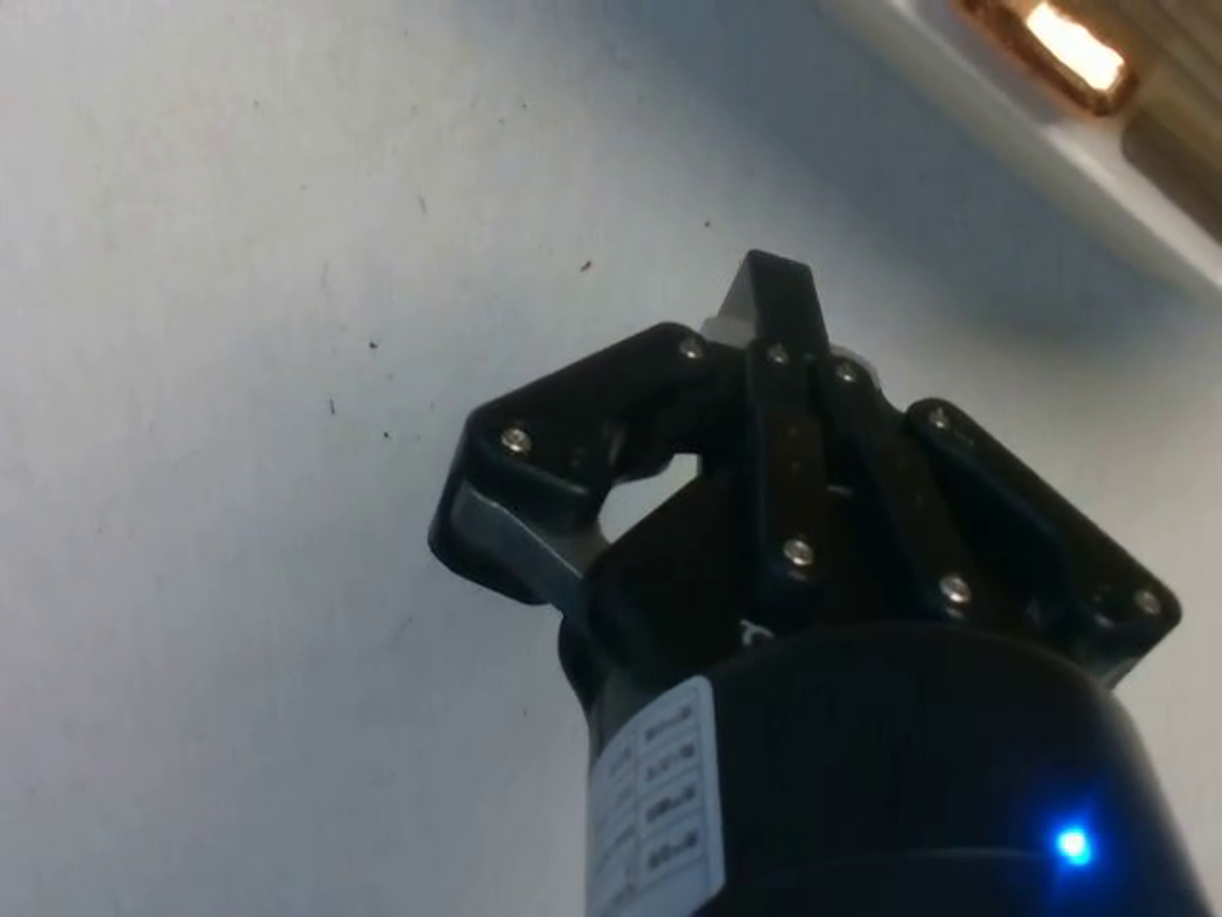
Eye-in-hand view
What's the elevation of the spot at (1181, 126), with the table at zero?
143 millimeters

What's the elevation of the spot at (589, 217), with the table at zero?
0 millimeters

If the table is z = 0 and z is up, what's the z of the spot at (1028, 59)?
139 millimeters

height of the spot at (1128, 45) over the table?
147 millimeters

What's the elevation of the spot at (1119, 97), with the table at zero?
140 millimeters

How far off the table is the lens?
376 millimeters

